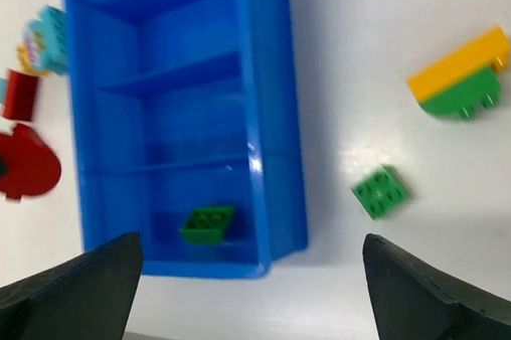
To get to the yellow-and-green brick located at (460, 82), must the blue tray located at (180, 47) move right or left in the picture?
Right.
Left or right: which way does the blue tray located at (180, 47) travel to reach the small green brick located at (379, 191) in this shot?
Right.
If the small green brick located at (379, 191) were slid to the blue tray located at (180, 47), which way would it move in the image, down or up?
Up.
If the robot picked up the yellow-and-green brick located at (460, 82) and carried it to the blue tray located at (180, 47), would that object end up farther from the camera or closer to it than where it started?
Farther.
